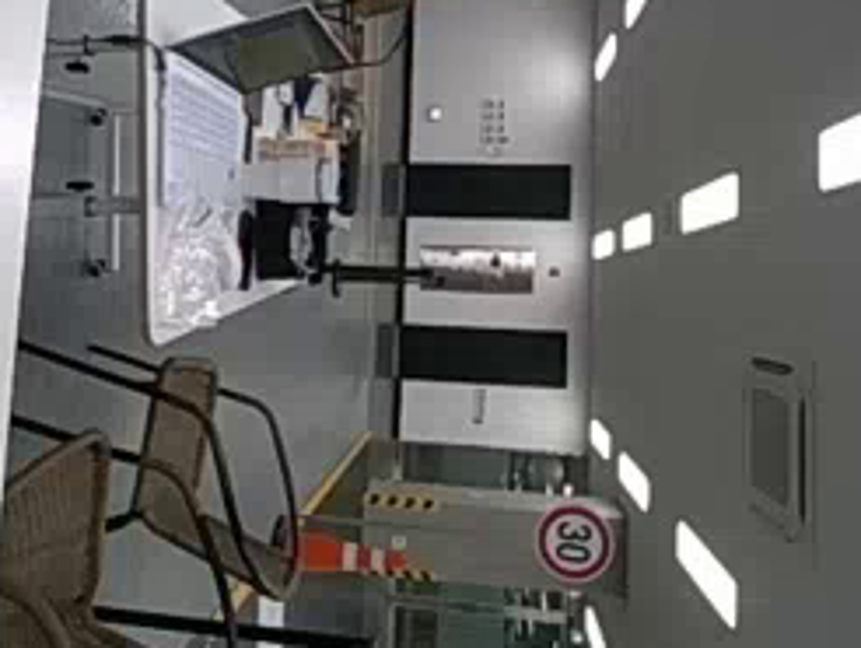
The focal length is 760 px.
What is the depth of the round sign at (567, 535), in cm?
437.9
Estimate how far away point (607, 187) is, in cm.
927.4
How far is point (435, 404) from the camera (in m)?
10.203
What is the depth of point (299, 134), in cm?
192.1
